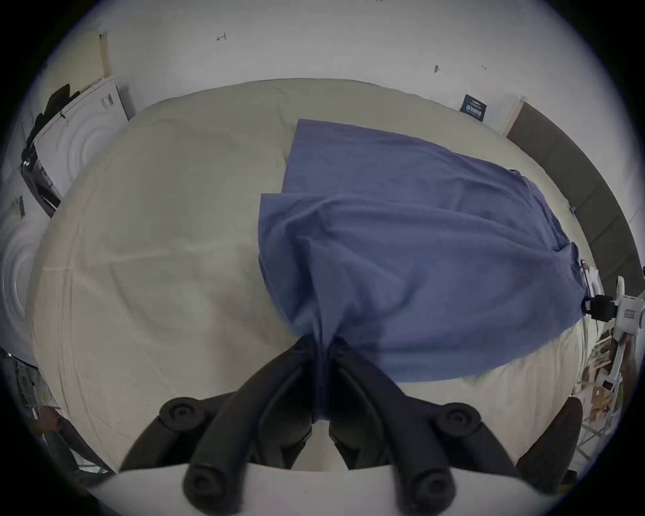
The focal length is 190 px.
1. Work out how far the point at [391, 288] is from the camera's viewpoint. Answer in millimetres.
151 mm
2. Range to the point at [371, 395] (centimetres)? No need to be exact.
6 cm
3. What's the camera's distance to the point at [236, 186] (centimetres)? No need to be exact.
17 cm
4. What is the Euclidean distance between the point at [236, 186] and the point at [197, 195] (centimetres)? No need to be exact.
5 cm
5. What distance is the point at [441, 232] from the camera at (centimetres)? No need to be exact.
18 cm
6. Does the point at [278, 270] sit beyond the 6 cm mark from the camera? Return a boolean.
True
